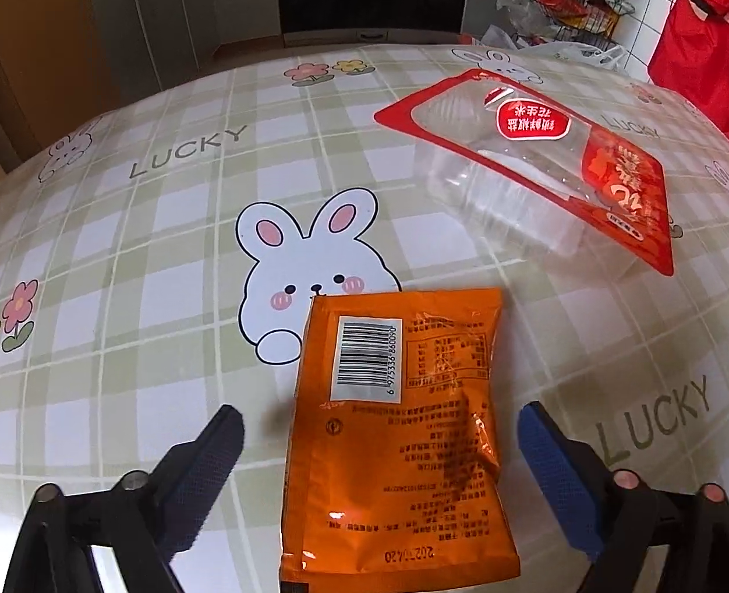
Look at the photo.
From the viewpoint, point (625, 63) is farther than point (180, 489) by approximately 75.7cm.
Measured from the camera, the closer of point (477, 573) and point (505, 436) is point (477, 573).
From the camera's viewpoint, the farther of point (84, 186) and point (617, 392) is point (84, 186).
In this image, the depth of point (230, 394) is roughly 13.2cm.
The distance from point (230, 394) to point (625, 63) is 149.7cm.
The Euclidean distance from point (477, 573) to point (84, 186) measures 33.9cm.
